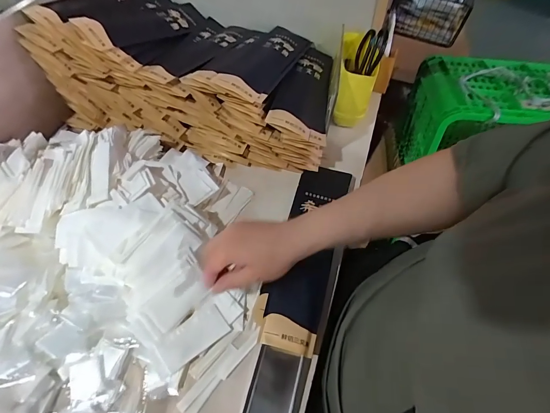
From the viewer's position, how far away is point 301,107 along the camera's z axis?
59.3 centimetres

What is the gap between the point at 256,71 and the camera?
0.615 m

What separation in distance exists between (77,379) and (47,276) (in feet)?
0.451

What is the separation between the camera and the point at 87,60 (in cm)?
54.9

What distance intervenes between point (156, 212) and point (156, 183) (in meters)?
0.049

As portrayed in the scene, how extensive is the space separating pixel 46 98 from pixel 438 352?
719 mm

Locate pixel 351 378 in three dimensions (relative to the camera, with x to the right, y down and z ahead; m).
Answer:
(0.087, 0.194, 0.378)

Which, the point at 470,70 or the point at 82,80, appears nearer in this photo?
the point at 82,80

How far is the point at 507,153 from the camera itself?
332 millimetres

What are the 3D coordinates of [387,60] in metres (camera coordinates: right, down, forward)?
(0.220, -0.284, 0.647)

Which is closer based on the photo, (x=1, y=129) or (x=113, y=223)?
(x=113, y=223)

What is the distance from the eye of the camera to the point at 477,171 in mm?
346

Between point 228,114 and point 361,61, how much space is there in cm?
28.4

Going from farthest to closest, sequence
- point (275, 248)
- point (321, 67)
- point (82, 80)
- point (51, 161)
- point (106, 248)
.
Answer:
point (321, 67) > point (82, 80) > point (51, 161) > point (106, 248) > point (275, 248)

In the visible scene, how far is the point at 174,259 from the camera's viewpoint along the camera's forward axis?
0.444 m

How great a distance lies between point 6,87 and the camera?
55.9 cm

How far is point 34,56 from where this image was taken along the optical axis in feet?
1.828

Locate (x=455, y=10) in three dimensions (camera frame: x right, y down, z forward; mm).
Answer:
(347, -377, 640)

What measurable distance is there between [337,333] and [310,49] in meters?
0.522

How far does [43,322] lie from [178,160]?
286 mm

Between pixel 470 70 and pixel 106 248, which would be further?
pixel 470 70

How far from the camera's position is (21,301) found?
16.39 inches

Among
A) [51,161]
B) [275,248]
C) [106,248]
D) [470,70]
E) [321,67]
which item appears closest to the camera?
[275,248]
